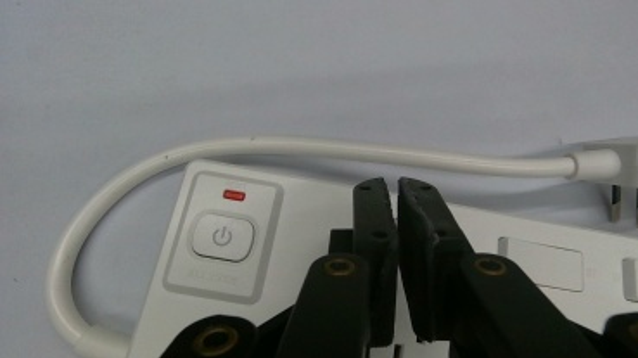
| the power button seen at [222, 241] width estimate | 17 mm. |
| estimated depth of the white power strip seen at [607, 274] | 125 mm. |
| the power button seen at [222, 241] distance from the white power strip seen at [607, 274] | 125 mm. |
| estimated depth of the power button seen at [222, 241] | 114 mm. |
